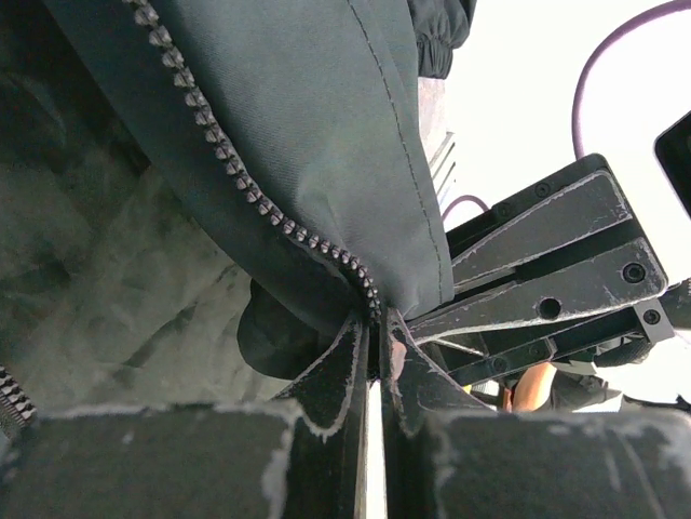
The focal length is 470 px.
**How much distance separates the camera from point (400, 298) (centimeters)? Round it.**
15 centimeters.

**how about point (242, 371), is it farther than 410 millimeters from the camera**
No.

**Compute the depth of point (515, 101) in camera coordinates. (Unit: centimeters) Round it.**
58 centimeters.

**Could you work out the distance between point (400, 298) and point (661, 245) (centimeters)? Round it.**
11 centimeters.

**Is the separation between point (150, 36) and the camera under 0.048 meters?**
No.

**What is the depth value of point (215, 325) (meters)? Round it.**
0.22 meters.

